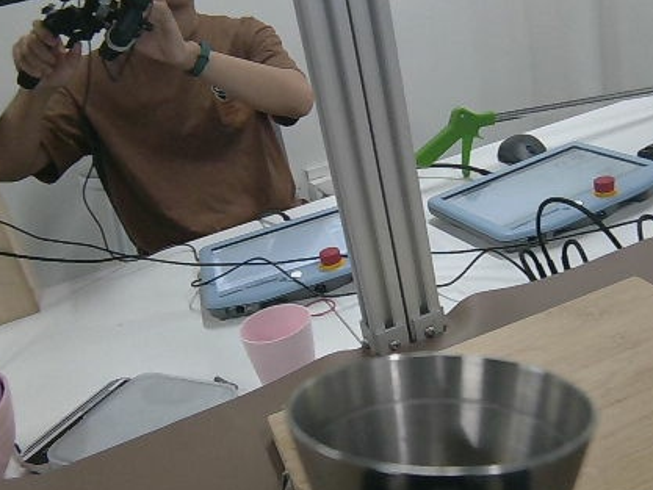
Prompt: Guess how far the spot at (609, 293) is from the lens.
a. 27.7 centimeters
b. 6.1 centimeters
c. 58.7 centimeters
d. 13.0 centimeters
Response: c.

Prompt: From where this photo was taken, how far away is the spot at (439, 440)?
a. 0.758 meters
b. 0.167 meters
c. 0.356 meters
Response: b.

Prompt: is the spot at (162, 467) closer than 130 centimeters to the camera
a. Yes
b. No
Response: a.

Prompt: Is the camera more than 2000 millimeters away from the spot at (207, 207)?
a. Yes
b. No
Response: b.

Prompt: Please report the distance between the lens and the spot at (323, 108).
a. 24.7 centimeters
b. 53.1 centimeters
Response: b.

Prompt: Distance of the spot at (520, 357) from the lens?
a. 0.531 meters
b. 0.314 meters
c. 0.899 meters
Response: a.

